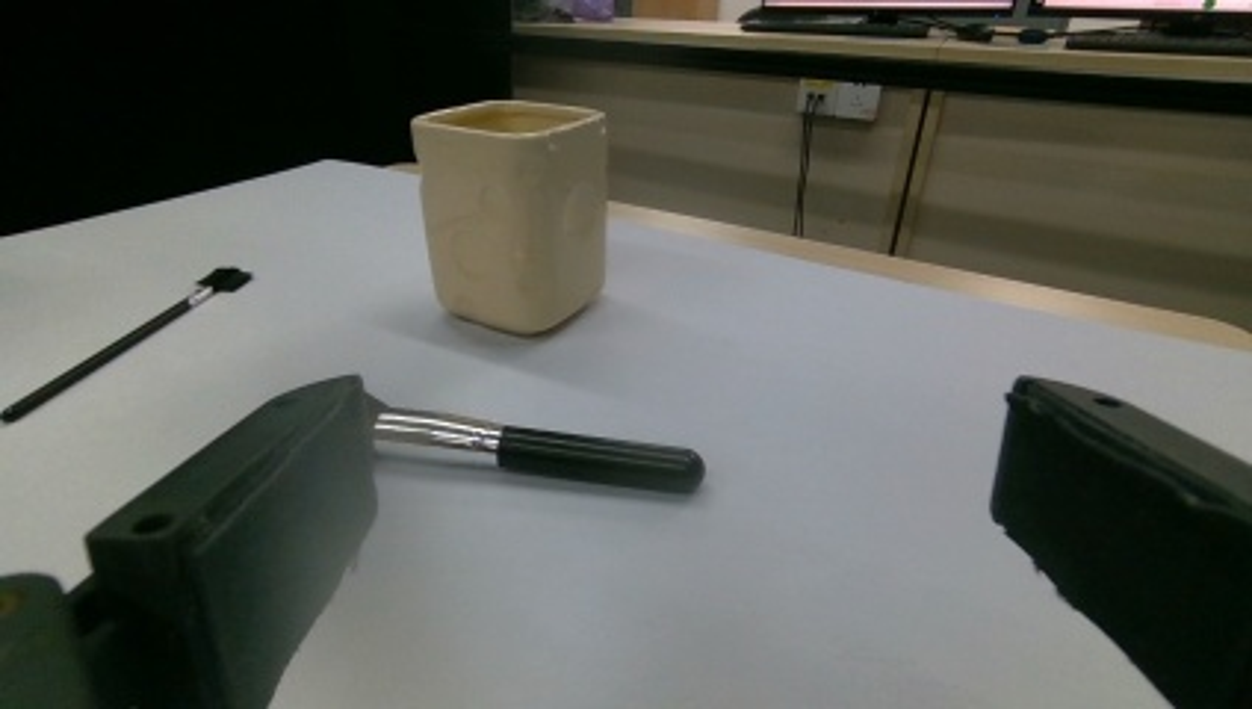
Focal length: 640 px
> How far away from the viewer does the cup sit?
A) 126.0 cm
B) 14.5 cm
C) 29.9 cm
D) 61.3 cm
C)
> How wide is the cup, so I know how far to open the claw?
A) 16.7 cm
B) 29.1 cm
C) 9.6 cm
C)
